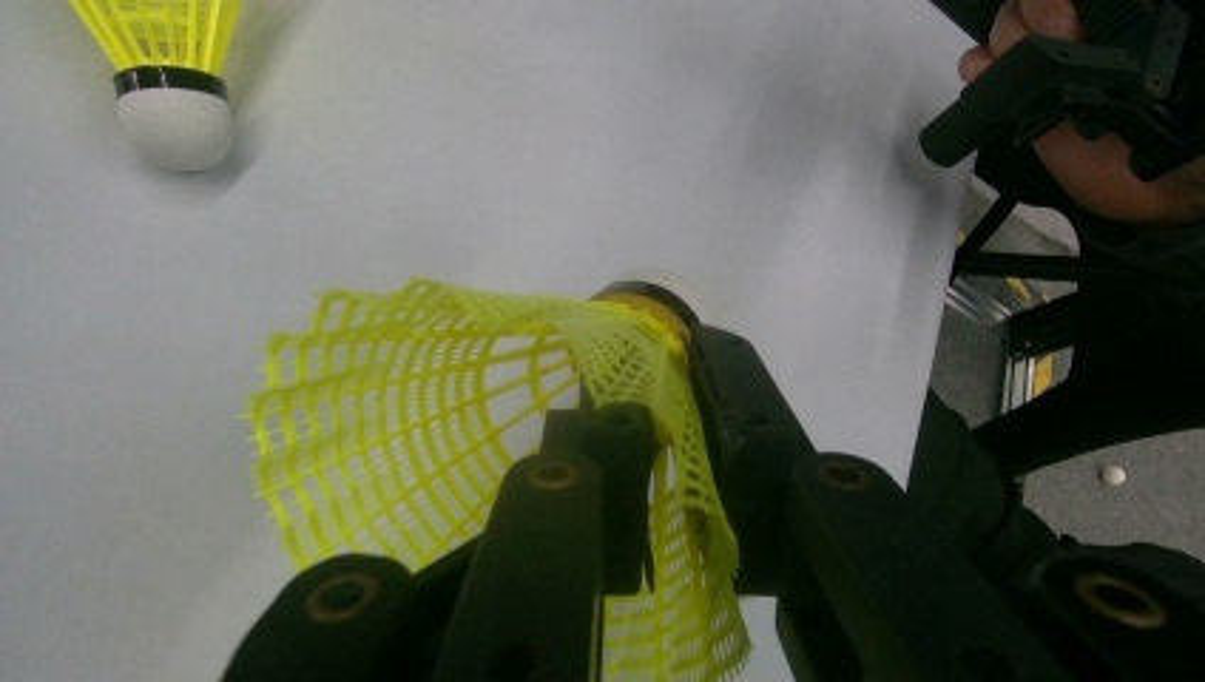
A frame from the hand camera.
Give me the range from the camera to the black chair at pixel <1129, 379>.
0.413 m.
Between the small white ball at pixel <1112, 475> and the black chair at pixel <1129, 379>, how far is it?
1.239 m.
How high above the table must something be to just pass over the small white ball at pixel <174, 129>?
0.024 m.
